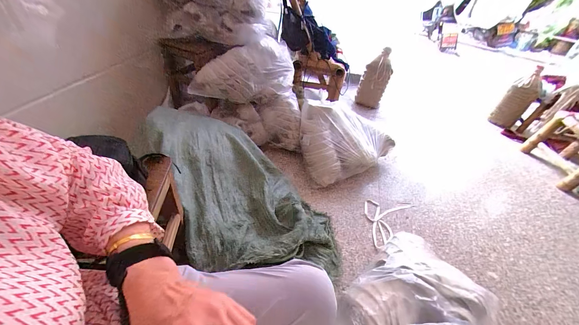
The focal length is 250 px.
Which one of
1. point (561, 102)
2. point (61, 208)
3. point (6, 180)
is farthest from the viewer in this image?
point (561, 102)

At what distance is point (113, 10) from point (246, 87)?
2.078ft

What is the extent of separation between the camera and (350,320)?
0.627m

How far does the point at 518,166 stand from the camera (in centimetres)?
144.1

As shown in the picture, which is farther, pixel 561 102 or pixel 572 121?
pixel 561 102

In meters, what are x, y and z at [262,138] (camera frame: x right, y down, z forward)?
(-0.138, -0.119, 1.231)

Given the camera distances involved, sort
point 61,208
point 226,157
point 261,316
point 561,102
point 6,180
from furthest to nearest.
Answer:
point 561,102
point 226,157
point 261,316
point 61,208
point 6,180

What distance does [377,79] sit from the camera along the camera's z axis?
5.353ft

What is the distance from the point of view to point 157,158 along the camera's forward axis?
21.91 inches

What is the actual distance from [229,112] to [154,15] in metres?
0.470

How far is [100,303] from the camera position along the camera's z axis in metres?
0.296

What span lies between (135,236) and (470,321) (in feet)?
2.531

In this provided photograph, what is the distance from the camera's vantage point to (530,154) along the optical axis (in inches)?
59.51

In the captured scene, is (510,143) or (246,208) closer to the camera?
(246,208)

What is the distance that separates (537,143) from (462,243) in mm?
1045

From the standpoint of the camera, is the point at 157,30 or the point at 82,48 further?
the point at 82,48

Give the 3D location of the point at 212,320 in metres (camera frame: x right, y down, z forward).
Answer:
(-0.072, 0.148, 0.229)

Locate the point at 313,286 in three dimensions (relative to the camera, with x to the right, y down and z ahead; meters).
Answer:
(0.036, 0.186, 0.367)

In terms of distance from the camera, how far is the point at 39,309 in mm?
200

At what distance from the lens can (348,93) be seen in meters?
1.910

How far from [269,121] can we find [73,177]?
3.071ft

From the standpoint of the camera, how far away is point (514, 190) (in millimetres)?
1273

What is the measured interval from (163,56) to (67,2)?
0.502 m
